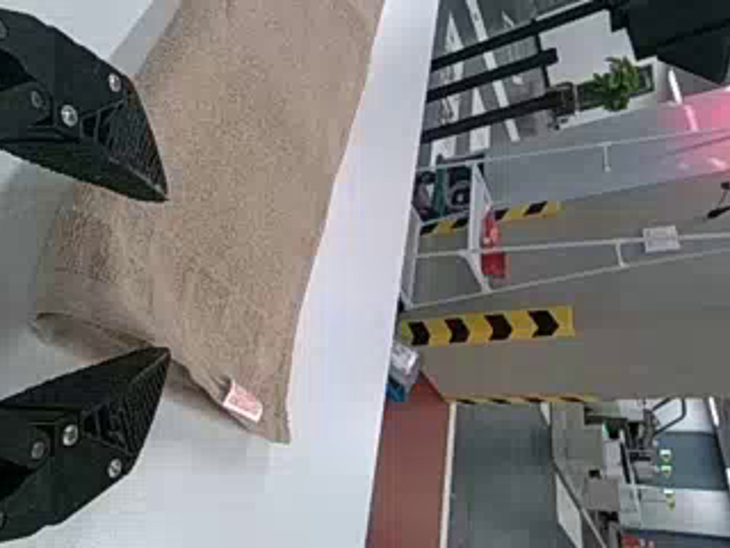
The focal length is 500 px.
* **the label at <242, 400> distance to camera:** 0.9 feet
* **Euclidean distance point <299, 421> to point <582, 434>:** 22.2 feet
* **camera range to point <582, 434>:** 20.4 feet
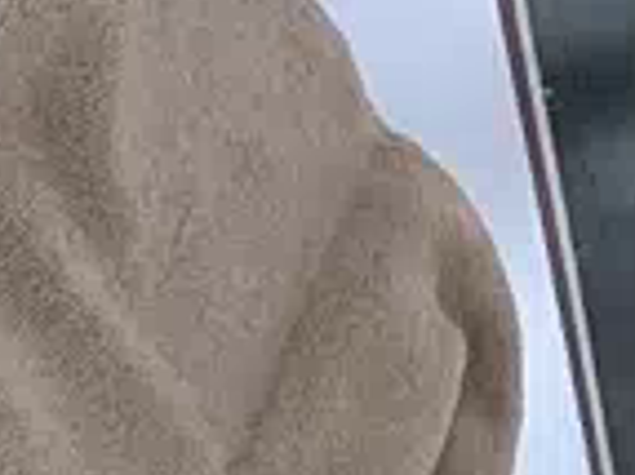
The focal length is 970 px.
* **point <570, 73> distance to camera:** 10.6 feet
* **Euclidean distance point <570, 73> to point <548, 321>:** 9.4 feet
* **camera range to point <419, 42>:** 1.4 feet
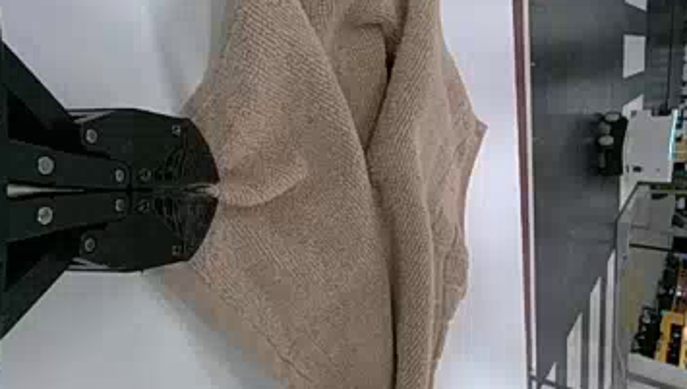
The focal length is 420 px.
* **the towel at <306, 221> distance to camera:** 0.8 feet
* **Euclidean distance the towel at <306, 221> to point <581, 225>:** 15.3 feet
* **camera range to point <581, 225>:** 13.7 feet
